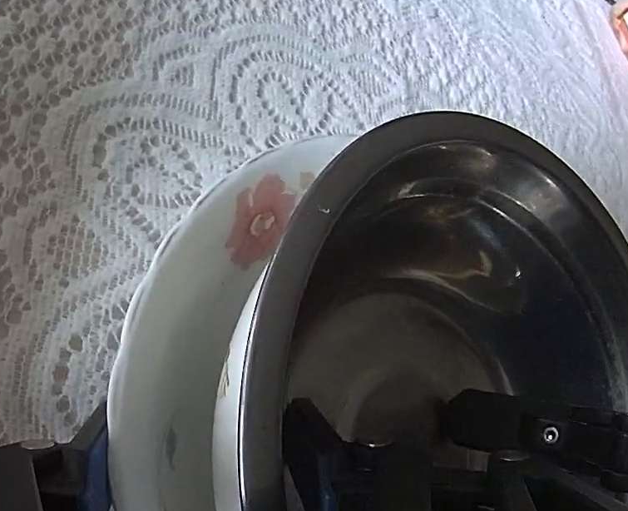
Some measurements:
[request] Range to point (415, 357)?
[reply] 18.3 cm
[request] Point (383, 18) is less than 70 cm from camera, true? (Y/N)
[reply] Y
[request] In three-dimensional space, how far apart are point (74, 283) and point (190, 47)?
[reply] 10.7 cm
